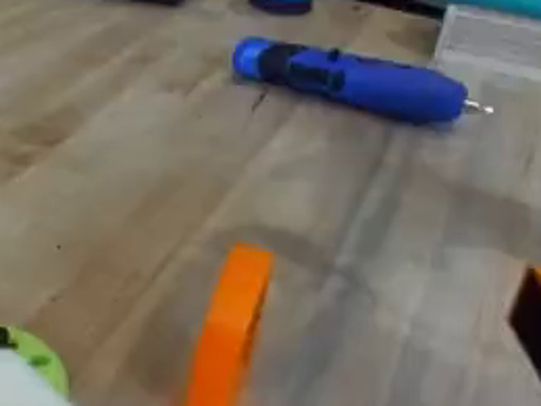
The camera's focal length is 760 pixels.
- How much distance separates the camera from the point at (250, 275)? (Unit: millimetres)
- 337 mm
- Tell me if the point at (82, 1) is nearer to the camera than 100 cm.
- Yep
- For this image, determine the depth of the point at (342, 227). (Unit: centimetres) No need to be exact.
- 53 cm
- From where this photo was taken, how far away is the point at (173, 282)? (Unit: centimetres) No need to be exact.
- 45 cm
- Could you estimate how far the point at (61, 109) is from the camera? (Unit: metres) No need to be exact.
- 0.62 m
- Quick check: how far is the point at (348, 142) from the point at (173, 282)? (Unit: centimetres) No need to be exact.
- 25 cm
